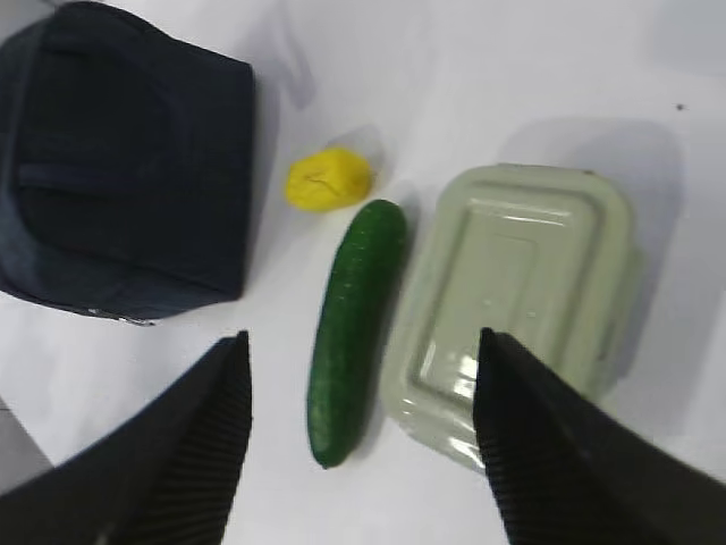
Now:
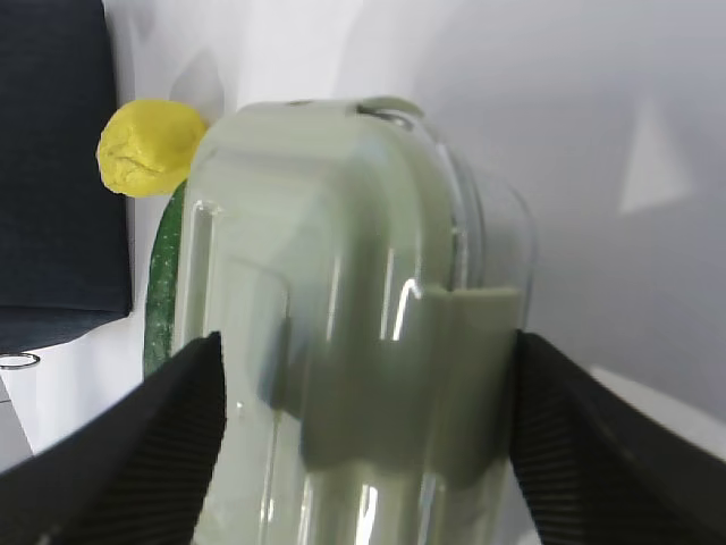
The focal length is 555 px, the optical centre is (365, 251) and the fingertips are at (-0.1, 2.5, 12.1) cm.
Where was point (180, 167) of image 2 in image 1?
[354, 194]
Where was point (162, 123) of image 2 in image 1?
[352, 165]
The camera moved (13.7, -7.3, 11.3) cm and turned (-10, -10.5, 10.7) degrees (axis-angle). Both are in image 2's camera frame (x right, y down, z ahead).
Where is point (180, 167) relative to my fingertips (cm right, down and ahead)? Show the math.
Match in image 1: (354, 194)
Lens distortion: small
Without the rotation = (354, 194) rotated by (10, 10.5, -10.7) degrees = (437, 86)
Parallax in x = 437 − 180 = 257 px
Pixels from centre = 437 − 365 = 72 px
Depth = (focal length × move right − pixels from centre × move ahead) ÷ parallax = (555 × 13.7 − 72 × 11.3) ÷ 257 = (7603.5 − 813.6) ÷ 257 = 6789.9 ÷ 257 = 26.4 cm
Right of the camera = (x − centre x) × depth ÷ focal length = (180 − 365) × 26.4 ÷ 555 = -8.8 cm
Down from the camera = (y − centre y) × depth ÷ focal length = (167 − 251) × 26.4 ÷ 555 = -4.0 cm
Offset = (right, down, depth) − fingertips = (-8.8, -4.0, 26.4) − (-0.1, 2.5, 12.1) = (-8.7, -6.5, 14.3) cm
Between the fingers? no
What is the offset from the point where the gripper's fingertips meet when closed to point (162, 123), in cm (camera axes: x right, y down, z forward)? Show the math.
Match in image 1: (352, 165)
Lens distortion: small
Without the rotation = (352, 165) rotated by (10, 10.5, -10.7) degrees = (430, 55)
Parallax in x = 430 − 162 = 268 px
Pixels from centre = 430 − 365 = 65 px
Depth = (focal length × move right − pixels from centre × move ahead) ÷ parallax = (555 × 13.7 − 65 × 11.3) ÷ 268 = (7603.5 − 734.5) ÷ 268 = 6869 ÷ 268 = 25.6 cm
Right of the camera = (x − centre x) × depth ÷ focal length = (162 − 365) × 25.6 ÷ 555 = -9.4 cm
Down from the camera = (y − centre y) × depth ÷ focal length = (123 − 251) × 25.6 ÷ 555 = -5.9 cm
Offset = (right, down, depth) − fingertips = (-9.4, -5.9, 25.6) − (-0.1, 2.5, 12.1) = (-9.3, -8.4, 13.5) cm
Between the fingers? no
